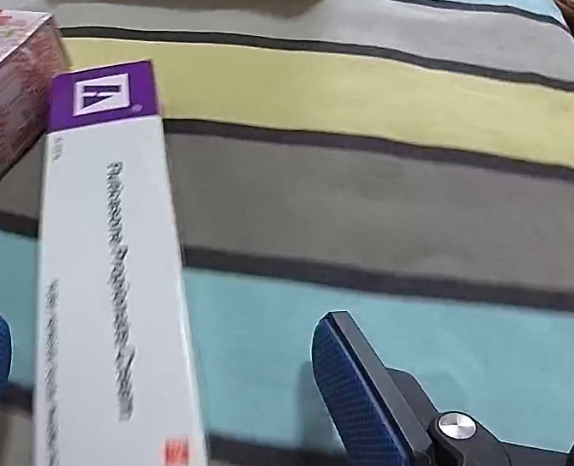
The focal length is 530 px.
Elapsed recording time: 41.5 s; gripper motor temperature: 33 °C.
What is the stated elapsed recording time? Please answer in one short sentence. The elapsed recording time is 41.5 s.
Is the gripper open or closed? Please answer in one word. Open
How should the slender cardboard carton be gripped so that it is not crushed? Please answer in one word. Gently
Tell me how far into the scene the long box near x=113, y=296 sits, measured from the camera. Around 115 mm
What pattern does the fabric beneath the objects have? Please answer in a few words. Wide multicoloured stripes with dark bands
